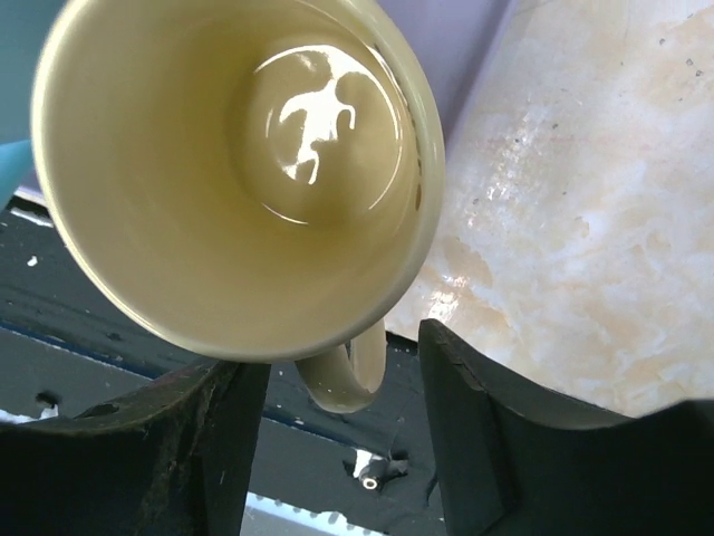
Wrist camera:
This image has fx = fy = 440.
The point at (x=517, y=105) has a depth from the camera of sixteen centimetres.
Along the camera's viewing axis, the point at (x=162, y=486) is six centimetres out.
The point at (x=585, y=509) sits five centimetres from the camera.
